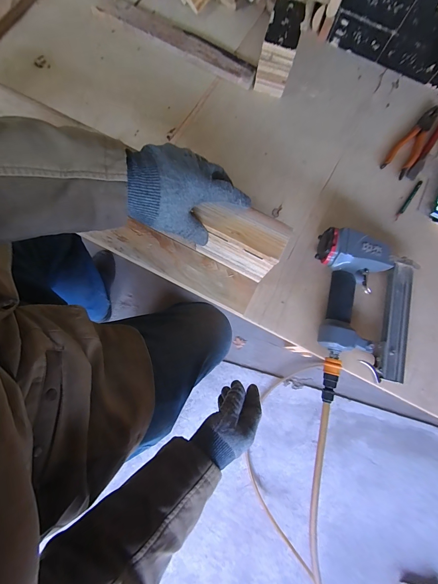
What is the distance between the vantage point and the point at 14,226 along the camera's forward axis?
270mm

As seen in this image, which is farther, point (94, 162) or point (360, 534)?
point (360, 534)

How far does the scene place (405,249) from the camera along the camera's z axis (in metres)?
0.512

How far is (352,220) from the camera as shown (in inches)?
20.51

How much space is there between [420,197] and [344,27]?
15.27 inches

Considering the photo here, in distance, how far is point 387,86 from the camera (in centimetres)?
58.5

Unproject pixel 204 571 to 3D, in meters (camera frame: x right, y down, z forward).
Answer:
(-0.046, 0.886, 0.876)

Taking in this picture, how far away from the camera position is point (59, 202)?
0.264 meters

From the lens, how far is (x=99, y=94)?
52.7 cm

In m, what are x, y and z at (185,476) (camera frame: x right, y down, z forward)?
(-0.044, 0.243, 0.363)

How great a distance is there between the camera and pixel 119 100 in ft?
1.734

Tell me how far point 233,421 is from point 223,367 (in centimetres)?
61.9

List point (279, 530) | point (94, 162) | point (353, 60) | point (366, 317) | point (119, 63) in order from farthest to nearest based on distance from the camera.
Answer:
point (279, 530) > point (353, 60) > point (119, 63) > point (366, 317) > point (94, 162)

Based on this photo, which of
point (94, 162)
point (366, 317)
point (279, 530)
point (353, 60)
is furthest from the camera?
point (279, 530)

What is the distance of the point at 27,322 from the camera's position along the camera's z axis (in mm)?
355

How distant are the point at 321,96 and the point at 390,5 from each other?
17.3 centimetres

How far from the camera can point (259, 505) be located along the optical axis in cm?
93.9

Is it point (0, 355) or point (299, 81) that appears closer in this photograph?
point (0, 355)

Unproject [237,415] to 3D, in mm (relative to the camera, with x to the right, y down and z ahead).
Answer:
(29, 189, 423)

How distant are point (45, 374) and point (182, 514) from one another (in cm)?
24.4

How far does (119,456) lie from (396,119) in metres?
0.806

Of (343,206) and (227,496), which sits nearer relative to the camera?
(343,206)

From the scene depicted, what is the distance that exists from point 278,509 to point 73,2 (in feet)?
4.789
